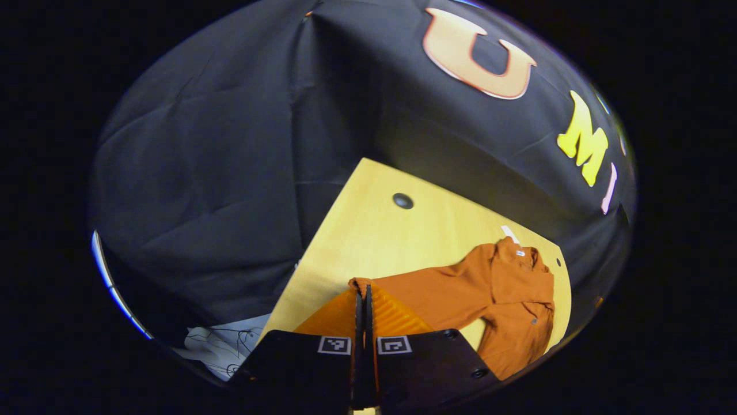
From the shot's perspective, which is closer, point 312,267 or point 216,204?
point 312,267

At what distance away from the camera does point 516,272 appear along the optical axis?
29.7 centimetres

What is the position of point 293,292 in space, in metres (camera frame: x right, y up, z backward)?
(-0.096, -0.121, -0.207)

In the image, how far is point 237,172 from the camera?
34.6 centimetres

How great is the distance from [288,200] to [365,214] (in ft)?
0.984

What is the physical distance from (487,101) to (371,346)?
47.8 centimetres

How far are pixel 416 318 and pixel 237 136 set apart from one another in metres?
0.445

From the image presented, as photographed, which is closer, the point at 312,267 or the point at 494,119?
the point at 312,267

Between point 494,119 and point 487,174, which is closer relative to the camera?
point 494,119

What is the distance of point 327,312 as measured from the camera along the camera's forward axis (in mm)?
97

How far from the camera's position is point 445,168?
45.1 centimetres

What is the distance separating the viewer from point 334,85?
31.8cm

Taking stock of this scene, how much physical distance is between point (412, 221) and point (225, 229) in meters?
0.484

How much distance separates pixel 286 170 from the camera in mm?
461

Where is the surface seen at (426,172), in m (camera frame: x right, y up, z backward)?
(0.164, 0.124, -0.483)

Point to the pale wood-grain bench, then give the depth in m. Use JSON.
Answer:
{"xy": [373, 230], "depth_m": 0.335}

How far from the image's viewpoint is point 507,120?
0.282m

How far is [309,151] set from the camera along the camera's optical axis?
463 mm
